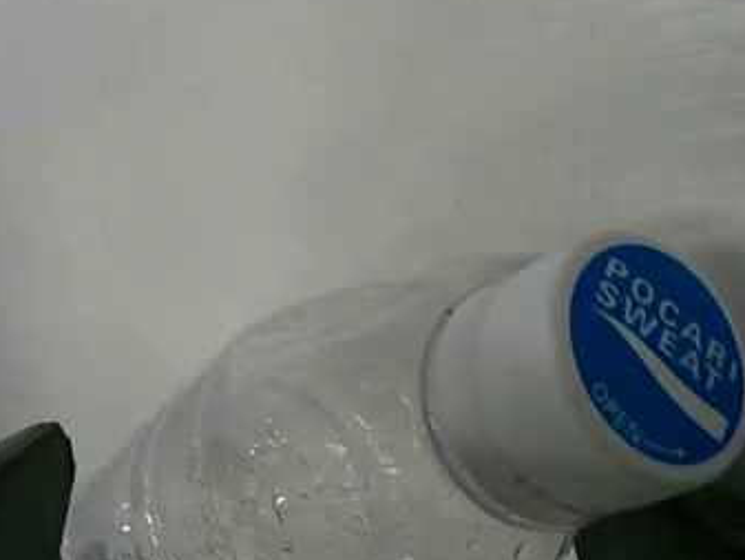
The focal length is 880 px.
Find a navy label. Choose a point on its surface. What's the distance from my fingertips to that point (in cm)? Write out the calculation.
Where the fingertips would meet: pixel (316, 443), depth ≈ 14.9 cm
Navy label: pixel (648, 333), depth ≈ 9.5 cm
Forward = object depth - fingertip depth = 9.5 - 14.9 = -5.4 cm
Right of the fingertips ≈ 3.8 cm
Down from the fingertips ≈ -1.9 cm
Straight-line distance = √(forward² + right² + down²) = √((-5.4)² + 3.8² + (-1.9)²) = 6.9 cm
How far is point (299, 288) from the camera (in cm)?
20.8
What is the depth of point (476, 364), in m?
0.102
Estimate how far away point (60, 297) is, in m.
0.378
